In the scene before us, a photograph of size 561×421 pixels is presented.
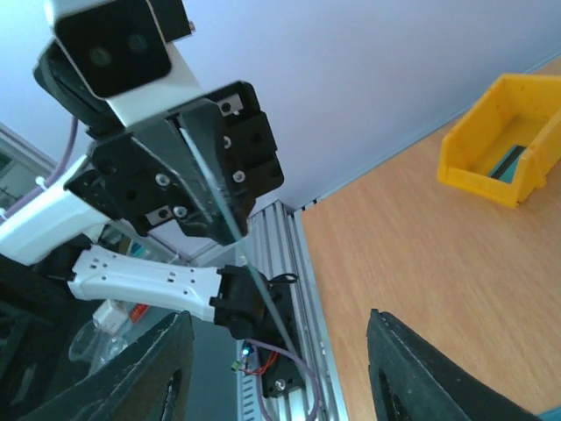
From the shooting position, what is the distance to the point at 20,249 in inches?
15.28

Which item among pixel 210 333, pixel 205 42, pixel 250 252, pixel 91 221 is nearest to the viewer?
pixel 91 221

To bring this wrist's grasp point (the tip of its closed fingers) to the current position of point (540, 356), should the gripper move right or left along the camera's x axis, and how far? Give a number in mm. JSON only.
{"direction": "right", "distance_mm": 268}

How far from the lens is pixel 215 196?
0.140 meters

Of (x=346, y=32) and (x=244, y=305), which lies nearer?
(x=244, y=305)

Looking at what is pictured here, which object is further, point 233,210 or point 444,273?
point 444,273

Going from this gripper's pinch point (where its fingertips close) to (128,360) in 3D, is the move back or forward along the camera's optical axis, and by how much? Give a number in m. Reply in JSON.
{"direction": "back", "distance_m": 0.031}

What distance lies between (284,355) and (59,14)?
0.488 meters

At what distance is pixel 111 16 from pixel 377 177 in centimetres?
56.7

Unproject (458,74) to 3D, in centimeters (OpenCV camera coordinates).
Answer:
(33.9, -25.2, 64.3)

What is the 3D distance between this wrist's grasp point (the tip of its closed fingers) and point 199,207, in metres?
0.066

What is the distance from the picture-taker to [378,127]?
2.295ft

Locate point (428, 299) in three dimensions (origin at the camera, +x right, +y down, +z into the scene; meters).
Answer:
(0.199, 0.121, 0.454)

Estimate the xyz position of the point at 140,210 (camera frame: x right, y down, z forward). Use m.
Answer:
(-0.082, 0.001, 0.206)

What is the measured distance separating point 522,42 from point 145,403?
0.799 meters

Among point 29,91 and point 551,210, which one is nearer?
point 551,210

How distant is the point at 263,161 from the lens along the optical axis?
8.51 inches

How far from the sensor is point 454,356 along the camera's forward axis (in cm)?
39.5

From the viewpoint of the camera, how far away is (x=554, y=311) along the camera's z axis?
1.197 feet

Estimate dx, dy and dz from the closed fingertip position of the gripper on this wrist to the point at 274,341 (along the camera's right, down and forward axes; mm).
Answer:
(-6, 169, 427)

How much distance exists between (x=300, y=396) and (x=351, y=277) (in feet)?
0.620

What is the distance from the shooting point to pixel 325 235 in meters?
0.643

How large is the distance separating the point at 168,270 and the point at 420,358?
17.60 inches

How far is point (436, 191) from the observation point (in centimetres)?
55.3

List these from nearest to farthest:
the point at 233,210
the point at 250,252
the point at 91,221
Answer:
1. the point at 233,210
2. the point at 91,221
3. the point at 250,252

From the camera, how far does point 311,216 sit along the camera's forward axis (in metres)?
0.702

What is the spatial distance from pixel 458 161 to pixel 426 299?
21.6 cm
